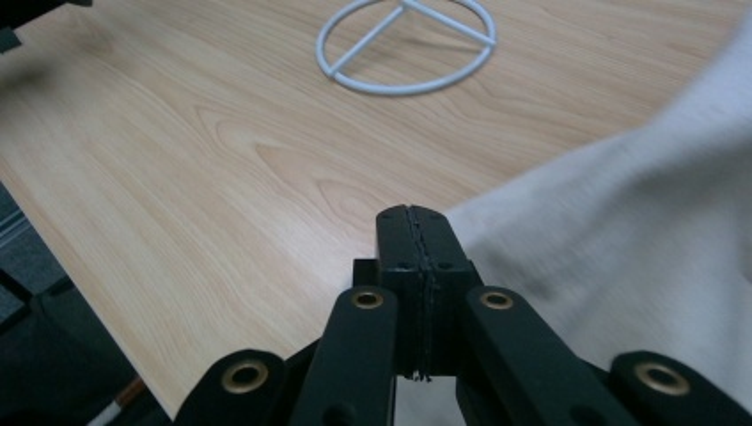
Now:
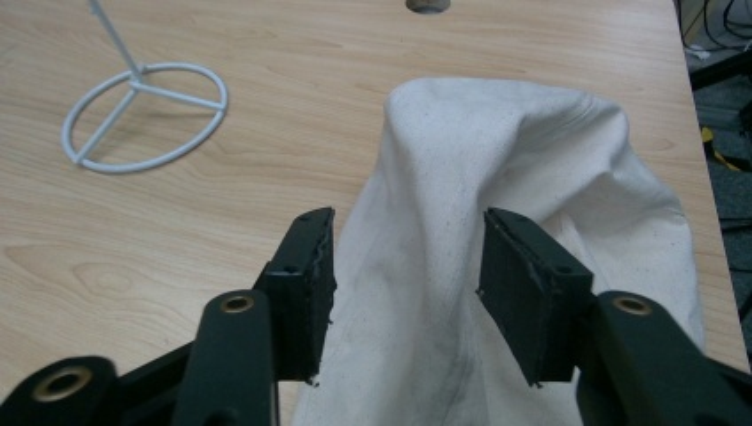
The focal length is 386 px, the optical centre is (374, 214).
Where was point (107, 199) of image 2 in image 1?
[355, 119]
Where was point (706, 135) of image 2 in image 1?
out of view
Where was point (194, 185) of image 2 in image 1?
[452, 124]
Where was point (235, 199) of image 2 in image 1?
[502, 151]
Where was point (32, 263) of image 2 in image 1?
[279, 166]
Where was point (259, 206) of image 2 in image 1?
[534, 167]
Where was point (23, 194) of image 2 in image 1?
[276, 96]
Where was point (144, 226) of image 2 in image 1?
[394, 156]
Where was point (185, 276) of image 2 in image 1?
hidden
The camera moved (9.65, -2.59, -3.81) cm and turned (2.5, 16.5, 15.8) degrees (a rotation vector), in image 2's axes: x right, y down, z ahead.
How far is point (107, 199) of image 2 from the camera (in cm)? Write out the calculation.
Match in image 1: (355, 119)
Lens distortion: small
With the camera's turn undone = (355, 119) rotated by (-2.5, -16.5, -15.8) degrees = (216, 156)
Parallax in x = 216 - 107 = 109 px
Pixels from centre = 216 - 374 = -158 px
Depth = (focal length × move right - pixels from centre × move ahead) / parallax = (386 × 9.65 - (-158) × (-3.81)) / 109 = (3724.9 - 601.98) / 109 = 3122.92 / 109 = 28.7 cm
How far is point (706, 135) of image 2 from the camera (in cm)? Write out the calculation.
Match in image 1: out of view, so can't triangulate
Depth ≈ 109.5 cm
